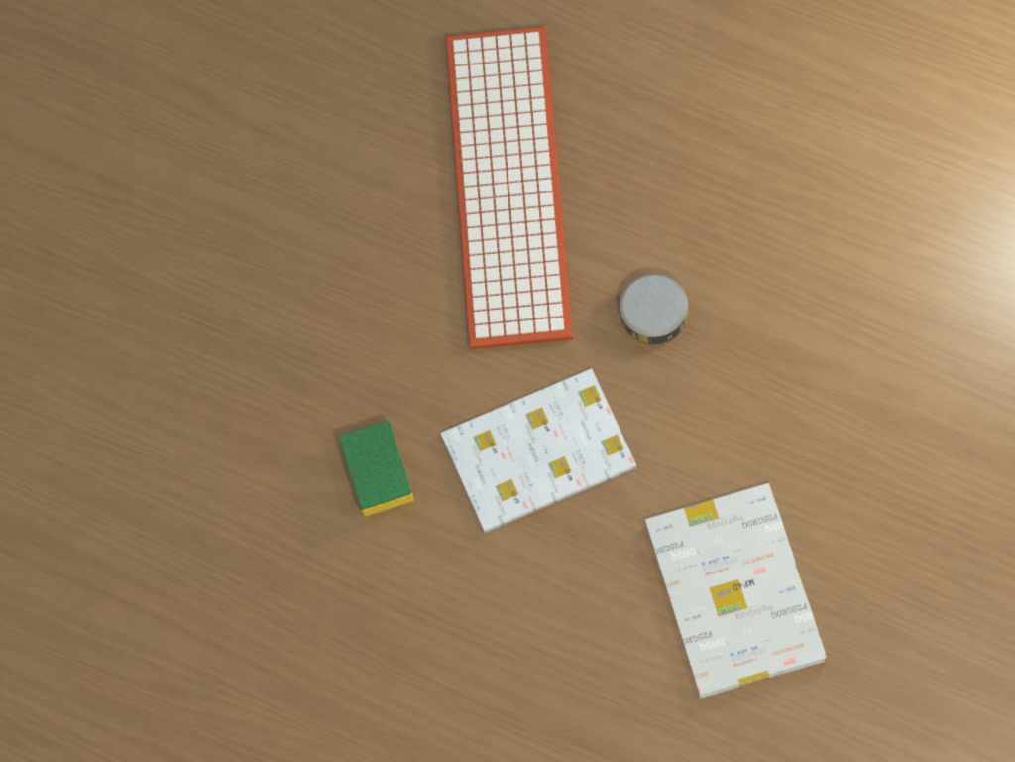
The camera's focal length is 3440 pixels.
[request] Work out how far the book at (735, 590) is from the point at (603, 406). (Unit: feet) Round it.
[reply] 1 foot
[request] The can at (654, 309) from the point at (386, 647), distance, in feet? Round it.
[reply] 2 feet
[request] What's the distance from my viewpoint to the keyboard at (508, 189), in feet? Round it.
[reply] 14 feet
